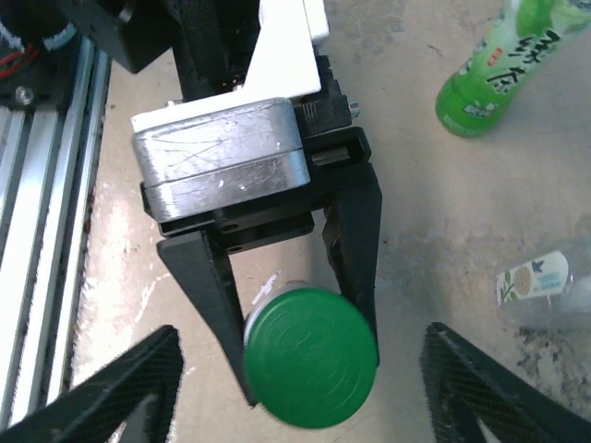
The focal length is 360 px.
- To keep the green bottle at pixel (530,28) from colliding with the dark green cap at pixel (310,353), which sideways direction in the image should it not be moved, left or right?
- left
- With focus locked on the green bottle at pixel (530,28), does the dark green cap at pixel (310,353) sit in front of the focus or behind the focus?
- in front of the focus
- Would a block dropped immediately to the image-left of the green bottle at pixel (530,28) crowd the space between the green bottle at pixel (530,28) and the dark green cap at pixel (310,353)?
- yes
